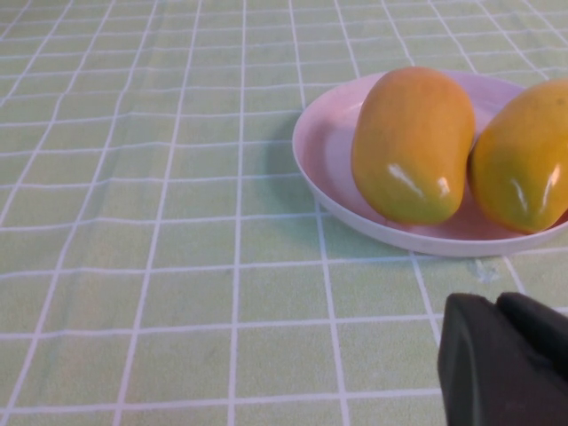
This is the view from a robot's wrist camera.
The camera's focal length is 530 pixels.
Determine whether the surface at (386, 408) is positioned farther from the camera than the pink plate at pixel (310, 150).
No
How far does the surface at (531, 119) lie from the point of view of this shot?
28.2 centimetres
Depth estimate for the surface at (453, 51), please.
46.7 centimetres
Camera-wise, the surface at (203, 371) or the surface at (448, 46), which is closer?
The surface at (203, 371)
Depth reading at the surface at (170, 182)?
34.9 centimetres
